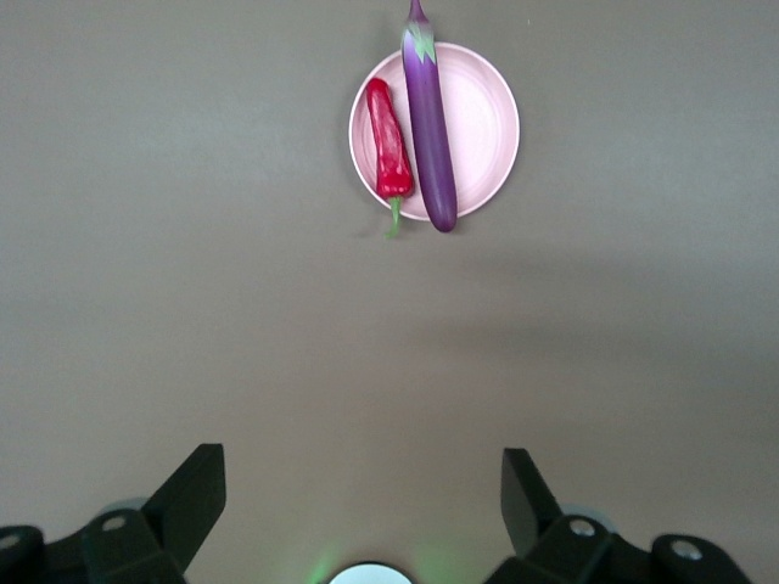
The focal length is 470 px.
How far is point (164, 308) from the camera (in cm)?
62.4
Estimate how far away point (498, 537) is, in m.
0.693
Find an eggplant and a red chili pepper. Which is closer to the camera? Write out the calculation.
Eggplant: at (418, 48), depth ≈ 49.2 cm
Red chili pepper: at (393, 169), depth ≈ 54.2 cm
Comparison: 49.2 < 54.2
Answer: eggplant
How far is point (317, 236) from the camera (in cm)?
60.2
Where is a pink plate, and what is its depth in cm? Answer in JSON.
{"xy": [480, 106], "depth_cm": 55.9}
